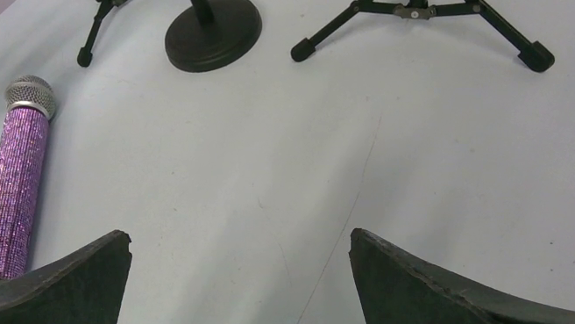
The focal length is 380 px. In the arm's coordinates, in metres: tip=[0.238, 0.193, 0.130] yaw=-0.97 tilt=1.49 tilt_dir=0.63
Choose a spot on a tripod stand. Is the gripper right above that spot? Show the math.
Tripod stand: at (535, 56)
Spot straight below the gripper: (295, 319)
Gap right in the image ≈ 0.196 m
Gap up in the image ≈ 0.169 m
Image right, in the arm's axes = (cos(yaw), sin(yaw)) = (cos(-0.97), sin(-0.97)) = (0.565, -0.825)
Image up, in the arm's axes = (-sin(yaw), cos(yaw)) = (0.825, 0.565)
Move = gap right * image right + gap up * image up = 0.196 * (0.565, -0.825) + 0.169 * (0.825, 0.565) = (0.250, -0.066) m
Target = tip + move = (0.238, 0.193) + (0.250, -0.066) = (0.488, 0.127) m
Distance to move = sqrt(0.250^2 + (-0.066)^2) = 0.259 m
Lined up (within 0.02 m)? 0.259 >= 0.02, so no
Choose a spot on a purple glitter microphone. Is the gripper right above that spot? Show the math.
Purple glitter microphone: at (29, 96)
Spot straight below the gripper: (295, 319)
Gap right in the image ≈ -0.251 m
Gap up in the image ≈ 0.234 m
Image right, in the arm's axes = (cos(yaw), sin(yaw)) = (cos(-0.97), sin(-0.97)) = (0.565, -0.825)
Image up, in the arm's axes = (-sin(yaw), cos(yaw)) = (0.825, 0.565)
Move = gap right * image right + gap up * image up = -0.251 * (0.565, -0.825) + 0.234 * (0.825, 0.565) = (0.051, 0.339) m
Target = tip + move = (0.238, 0.193) + (0.051, 0.339) = (0.289, 0.532) m
Distance to move = sqrt(0.051^2 + 0.339^2) = 0.343 m
Lined up (within 0.02 m)? 0.343 >= 0.02, so no
